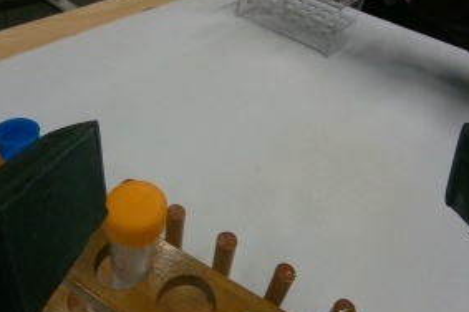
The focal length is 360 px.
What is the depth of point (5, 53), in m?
0.42
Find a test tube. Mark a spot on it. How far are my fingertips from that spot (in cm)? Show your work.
Where the fingertips would meet: pixel (272, 147), depth ≈ 11.4 cm
Test tube: pixel (135, 219), depth ≈ 11.9 cm
Forward = object depth - fingertip depth = 11.9 - 11.4 = 0.5 cm
Right of the fingertips ≈ -4.5 cm
Down from the fingertips ≈ 2.4 cm
Distance = sqrt(forward^2 + right^2 + down^2) = sqrt(0.5^2 + (-4.5)^2 + 2.4^2) = 5.1 cm
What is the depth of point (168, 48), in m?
0.44
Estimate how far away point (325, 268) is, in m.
0.25
